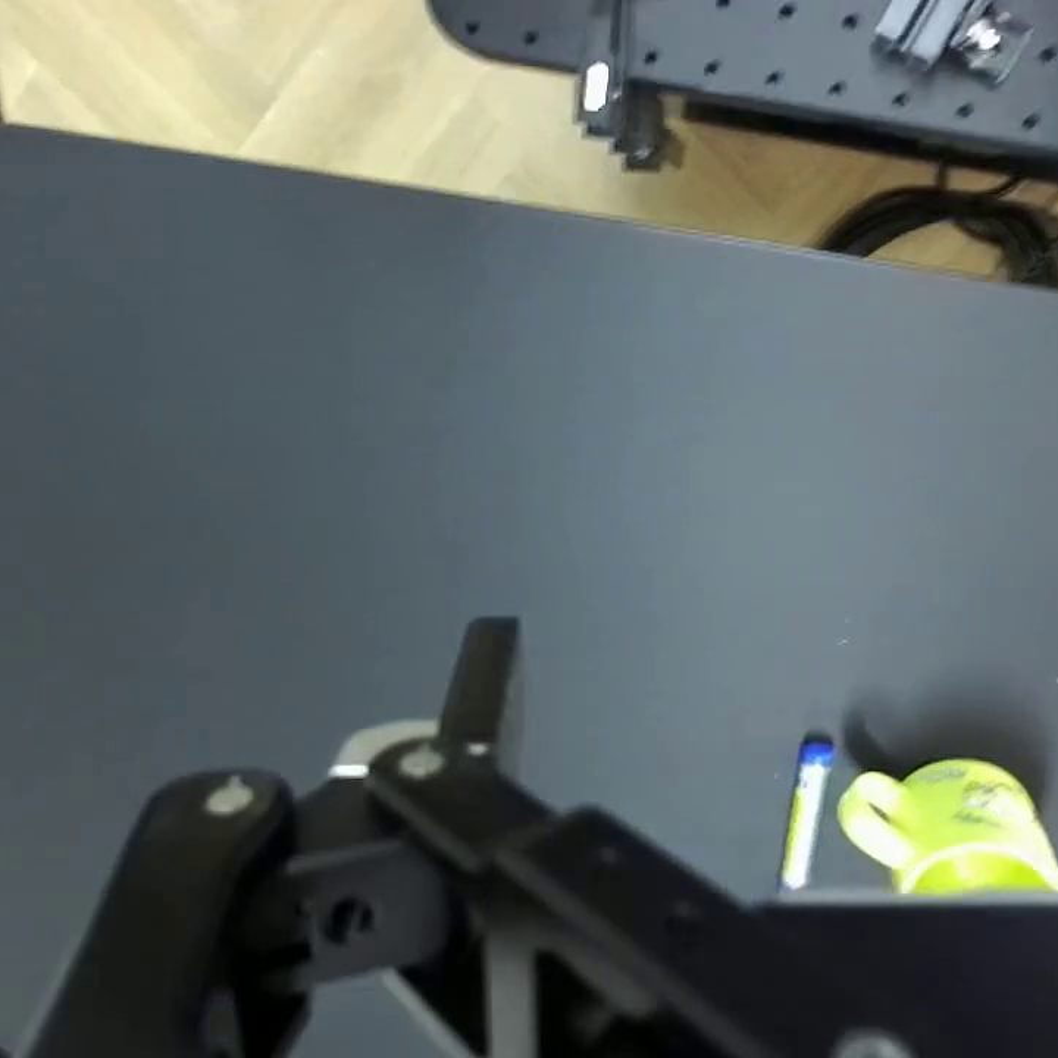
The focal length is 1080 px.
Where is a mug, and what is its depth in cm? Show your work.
Location: (945, 825)
Edges: (844, 830), (1041, 824)
Size in the image = sqrt((1041 - 844)**2 + (830 - 824)**2) = 197 px
Physical size ~ 10.4 cm
Distance = focal length * physical size / size in the image = 1080 * 10.4 / 197 = 57.0 cm
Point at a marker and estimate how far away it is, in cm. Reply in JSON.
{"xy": [816, 751], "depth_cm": 63.0}
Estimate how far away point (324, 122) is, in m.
1.426
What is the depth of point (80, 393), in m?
0.662
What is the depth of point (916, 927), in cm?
9.4
